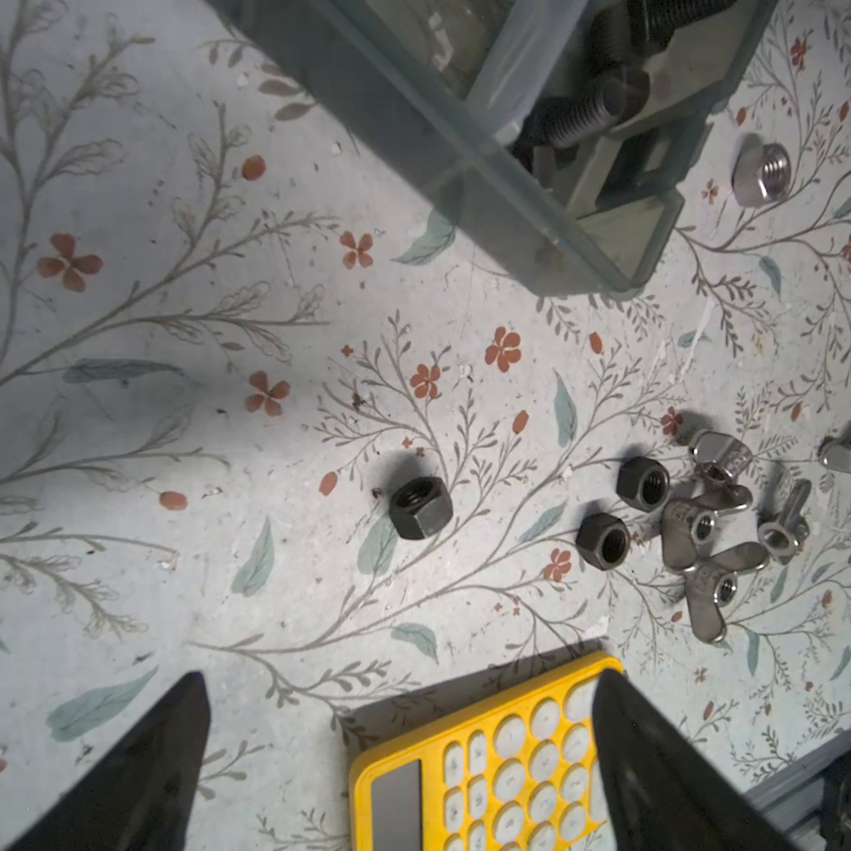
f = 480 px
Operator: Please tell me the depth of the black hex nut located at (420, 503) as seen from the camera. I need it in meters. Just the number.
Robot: 0.163
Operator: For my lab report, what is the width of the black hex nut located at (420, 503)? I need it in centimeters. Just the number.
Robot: 2.1
